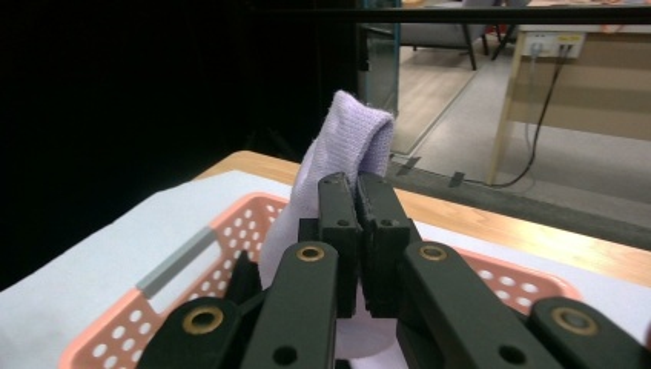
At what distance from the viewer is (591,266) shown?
0.356 meters

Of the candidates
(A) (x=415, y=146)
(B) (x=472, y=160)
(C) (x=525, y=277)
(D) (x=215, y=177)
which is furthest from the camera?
(A) (x=415, y=146)

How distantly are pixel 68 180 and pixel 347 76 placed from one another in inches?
42.07

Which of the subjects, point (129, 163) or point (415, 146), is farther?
point (415, 146)

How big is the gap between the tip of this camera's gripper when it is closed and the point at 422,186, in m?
1.587

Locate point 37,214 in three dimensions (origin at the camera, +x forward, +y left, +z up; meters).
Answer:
(0.950, 0.824, -0.087)

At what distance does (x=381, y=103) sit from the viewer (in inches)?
72.58

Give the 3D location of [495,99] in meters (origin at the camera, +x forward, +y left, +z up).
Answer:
(2.344, -1.202, 0.599)

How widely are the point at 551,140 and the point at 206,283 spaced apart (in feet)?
6.913

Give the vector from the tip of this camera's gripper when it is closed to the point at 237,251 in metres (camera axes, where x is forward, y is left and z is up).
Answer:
(0.227, 0.098, -0.062)

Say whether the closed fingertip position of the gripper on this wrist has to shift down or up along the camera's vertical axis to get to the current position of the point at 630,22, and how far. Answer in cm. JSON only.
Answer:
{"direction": "up", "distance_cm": 38.8}

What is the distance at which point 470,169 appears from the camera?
65.81 inches

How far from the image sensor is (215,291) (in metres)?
0.317

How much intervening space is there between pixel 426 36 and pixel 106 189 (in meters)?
2.738

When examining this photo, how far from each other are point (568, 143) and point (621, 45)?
0.884 m

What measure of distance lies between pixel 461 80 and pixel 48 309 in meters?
2.938

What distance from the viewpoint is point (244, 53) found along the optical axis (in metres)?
1.401

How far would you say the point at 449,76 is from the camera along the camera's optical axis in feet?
9.400

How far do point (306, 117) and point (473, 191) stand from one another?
84.9 centimetres

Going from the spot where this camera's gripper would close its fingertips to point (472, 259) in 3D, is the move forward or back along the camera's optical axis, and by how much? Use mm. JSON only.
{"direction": "forward", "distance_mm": 144}

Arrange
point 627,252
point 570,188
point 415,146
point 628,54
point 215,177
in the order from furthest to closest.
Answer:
point 415,146 → point 570,188 → point 628,54 → point 215,177 → point 627,252

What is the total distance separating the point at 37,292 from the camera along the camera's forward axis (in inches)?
14.98

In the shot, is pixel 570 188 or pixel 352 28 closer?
pixel 352 28

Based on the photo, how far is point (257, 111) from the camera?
1.551 meters

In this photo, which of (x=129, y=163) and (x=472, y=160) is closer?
(x=129, y=163)

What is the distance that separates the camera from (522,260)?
0.352 m

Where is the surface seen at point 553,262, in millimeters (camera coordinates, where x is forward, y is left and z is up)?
(346, -239, -81)
